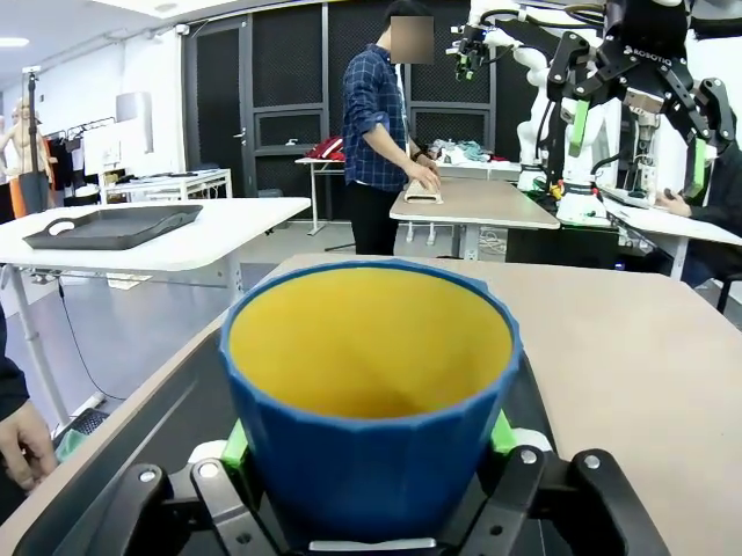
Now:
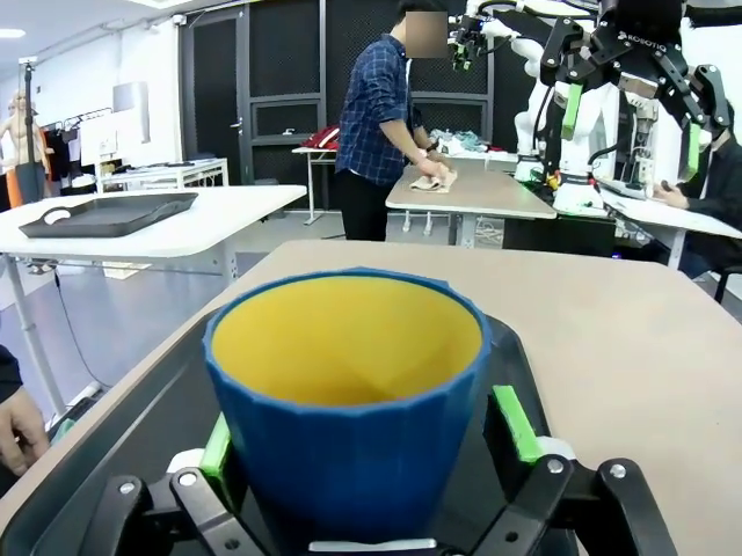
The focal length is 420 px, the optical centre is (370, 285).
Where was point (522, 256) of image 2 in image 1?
[526, 268]
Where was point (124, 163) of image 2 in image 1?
[127, 173]
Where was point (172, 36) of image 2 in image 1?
[175, 46]
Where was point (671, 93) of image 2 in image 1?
[677, 108]
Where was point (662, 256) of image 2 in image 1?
[665, 265]
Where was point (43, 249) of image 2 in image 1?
[47, 261]
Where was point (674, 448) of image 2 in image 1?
[677, 460]
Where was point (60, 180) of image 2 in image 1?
[64, 189]
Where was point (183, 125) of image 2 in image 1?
[187, 135]
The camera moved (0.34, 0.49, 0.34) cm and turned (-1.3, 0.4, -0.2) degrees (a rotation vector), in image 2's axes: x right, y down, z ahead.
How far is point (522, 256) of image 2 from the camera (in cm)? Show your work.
Same point in image 1: (526, 268)
Lens distortion: too large to triangulate
Depth by eye ~ 54.6 cm
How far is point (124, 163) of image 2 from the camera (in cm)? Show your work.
Same point in image 1: (127, 173)
Lens distortion: too large to triangulate
Depth by eye ~ 375.9 cm
